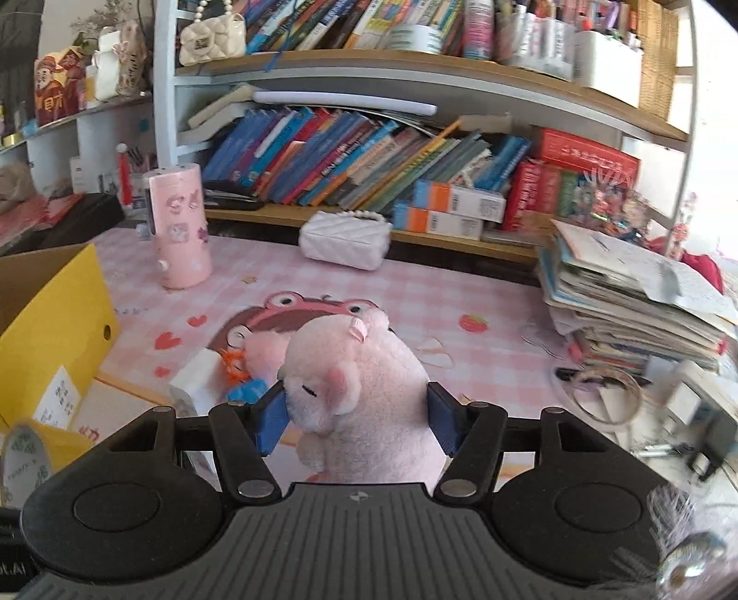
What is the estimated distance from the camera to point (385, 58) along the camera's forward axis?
1.350 feet

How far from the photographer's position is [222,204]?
61.6cm

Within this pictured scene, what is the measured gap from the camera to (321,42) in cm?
47.1

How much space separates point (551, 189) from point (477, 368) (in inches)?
16.69

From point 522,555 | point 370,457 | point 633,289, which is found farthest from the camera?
point 633,289

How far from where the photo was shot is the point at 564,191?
54.6cm

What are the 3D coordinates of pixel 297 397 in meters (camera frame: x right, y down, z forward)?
(-0.022, 0.033, 0.121)

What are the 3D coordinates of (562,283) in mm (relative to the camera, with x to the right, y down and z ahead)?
(231, -26, 336)

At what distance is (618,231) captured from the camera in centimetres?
45.9

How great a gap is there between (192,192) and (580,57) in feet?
1.904

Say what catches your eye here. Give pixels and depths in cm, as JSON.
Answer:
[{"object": "pink plush toy", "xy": [365, 369], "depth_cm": 12.2}]

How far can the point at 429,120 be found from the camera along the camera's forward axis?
0.537 m

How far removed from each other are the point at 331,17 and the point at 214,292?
499mm

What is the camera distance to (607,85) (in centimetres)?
31.5

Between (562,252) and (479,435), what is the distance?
1.101 feet

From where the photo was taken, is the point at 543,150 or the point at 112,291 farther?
the point at 543,150

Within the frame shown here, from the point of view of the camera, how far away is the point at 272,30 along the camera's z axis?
0.445 metres

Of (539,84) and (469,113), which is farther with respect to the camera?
(469,113)
